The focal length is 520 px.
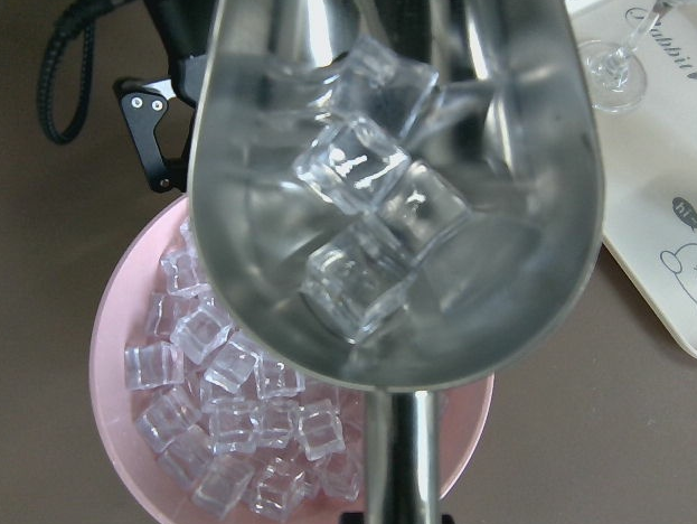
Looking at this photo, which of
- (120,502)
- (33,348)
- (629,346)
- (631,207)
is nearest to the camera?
(120,502)

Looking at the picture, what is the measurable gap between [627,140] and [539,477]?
0.266 m

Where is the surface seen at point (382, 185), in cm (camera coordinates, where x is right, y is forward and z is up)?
(1.0, 14.7, 2.2)

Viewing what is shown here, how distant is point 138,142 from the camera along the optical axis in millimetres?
265

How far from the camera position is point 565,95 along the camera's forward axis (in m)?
0.140

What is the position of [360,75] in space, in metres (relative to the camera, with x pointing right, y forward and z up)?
(0.004, 0.153, 0.055)

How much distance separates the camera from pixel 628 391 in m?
0.353

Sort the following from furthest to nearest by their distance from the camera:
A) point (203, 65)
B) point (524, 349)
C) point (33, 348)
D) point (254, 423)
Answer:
1. point (33, 348)
2. point (254, 423)
3. point (203, 65)
4. point (524, 349)

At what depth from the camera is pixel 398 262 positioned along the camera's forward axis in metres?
0.143

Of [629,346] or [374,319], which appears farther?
[629,346]

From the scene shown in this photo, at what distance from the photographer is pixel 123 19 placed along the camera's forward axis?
0.419 meters

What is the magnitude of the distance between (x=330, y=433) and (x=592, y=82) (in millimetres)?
347

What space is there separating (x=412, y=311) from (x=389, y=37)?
0.080 metres

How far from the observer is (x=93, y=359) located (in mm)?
256

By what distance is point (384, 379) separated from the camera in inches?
4.55

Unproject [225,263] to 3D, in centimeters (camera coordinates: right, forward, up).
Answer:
(-3.2, 13.4, 0.0)

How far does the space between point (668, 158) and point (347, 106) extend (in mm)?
360

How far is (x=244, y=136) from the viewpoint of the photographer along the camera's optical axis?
0.144 meters

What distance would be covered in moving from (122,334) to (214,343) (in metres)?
0.048

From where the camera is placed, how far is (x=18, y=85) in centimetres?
39.6

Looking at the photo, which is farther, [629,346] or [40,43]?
[40,43]

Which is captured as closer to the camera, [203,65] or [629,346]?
[203,65]

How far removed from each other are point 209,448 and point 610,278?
0.976 feet
